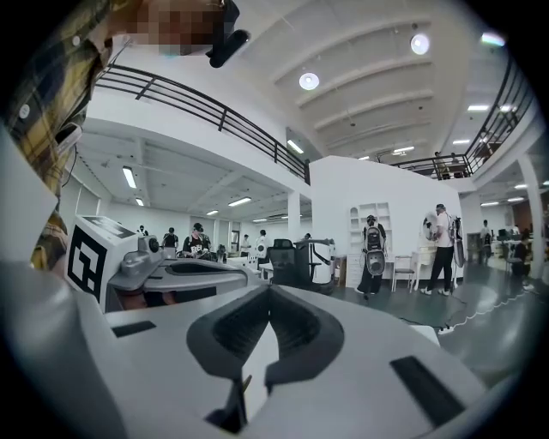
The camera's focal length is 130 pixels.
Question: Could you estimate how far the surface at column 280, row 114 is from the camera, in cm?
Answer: Approx. 324.9cm.

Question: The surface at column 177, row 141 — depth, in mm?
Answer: Approx. 1365mm.

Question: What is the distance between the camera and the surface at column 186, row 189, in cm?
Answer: Approx. 334.1cm.

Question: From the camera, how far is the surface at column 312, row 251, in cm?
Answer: Approx. 223.8cm.

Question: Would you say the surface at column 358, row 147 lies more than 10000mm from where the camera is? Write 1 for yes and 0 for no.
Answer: 0

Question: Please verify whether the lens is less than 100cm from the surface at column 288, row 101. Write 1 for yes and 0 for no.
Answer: 0

